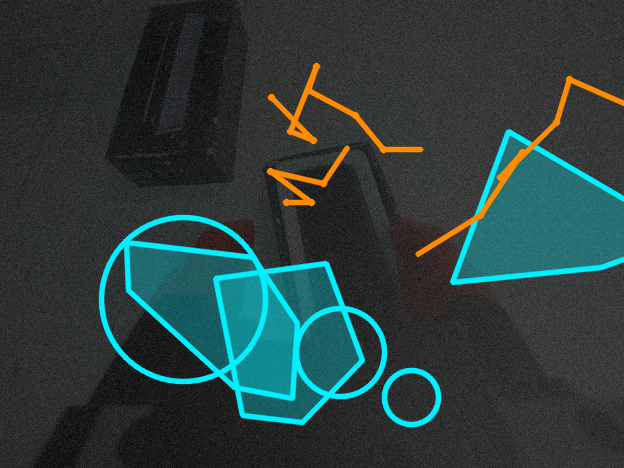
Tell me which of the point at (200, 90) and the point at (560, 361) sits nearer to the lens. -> The point at (560, 361) is the nearer one.
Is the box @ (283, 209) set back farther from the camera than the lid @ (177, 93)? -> no
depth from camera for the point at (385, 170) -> Roughly 14.6 centimeters.
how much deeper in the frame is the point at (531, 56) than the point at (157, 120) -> The gap is 2.4 centimeters.
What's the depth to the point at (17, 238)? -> The camera is 15.3 centimeters from the point at (17, 238).
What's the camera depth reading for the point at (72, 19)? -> Maybe 21.4 centimeters.
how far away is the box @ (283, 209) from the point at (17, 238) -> Best guess: 15.3 centimeters.
